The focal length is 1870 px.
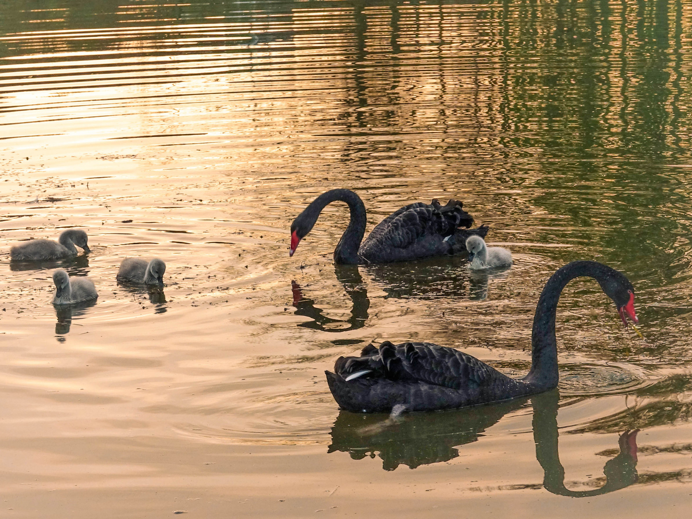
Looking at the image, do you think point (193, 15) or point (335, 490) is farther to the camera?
point (193, 15)

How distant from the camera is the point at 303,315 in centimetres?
1460

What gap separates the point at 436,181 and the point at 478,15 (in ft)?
104

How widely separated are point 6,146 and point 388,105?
6.56 metres

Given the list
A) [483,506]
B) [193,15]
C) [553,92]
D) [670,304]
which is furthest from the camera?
[193,15]

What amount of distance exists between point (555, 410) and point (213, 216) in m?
8.82

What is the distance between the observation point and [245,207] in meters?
19.8

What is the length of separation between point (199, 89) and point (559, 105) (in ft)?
26.7

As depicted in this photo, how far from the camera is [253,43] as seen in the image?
43408mm

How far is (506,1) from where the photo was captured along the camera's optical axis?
5568cm

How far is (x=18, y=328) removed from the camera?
14.1 metres

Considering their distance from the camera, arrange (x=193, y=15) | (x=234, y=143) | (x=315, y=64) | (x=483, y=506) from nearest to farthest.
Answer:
(x=483, y=506), (x=234, y=143), (x=315, y=64), (x=193, y=15)

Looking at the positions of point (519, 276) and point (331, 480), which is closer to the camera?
point (331, 480)

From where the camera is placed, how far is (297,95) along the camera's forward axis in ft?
105

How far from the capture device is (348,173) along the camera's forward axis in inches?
864

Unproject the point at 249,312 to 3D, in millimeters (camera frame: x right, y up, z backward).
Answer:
(-748, -412, -14516)

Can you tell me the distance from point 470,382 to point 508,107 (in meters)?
18.3

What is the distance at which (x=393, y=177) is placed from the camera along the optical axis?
21.6 metres

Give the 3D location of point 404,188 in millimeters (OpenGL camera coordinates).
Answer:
(648, 792, -20749)

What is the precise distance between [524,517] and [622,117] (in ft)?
59.8

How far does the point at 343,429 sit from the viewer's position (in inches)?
420

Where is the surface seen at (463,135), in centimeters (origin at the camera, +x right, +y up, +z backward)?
(158, 167, -2526)

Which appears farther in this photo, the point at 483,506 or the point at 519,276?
the point at 519,276
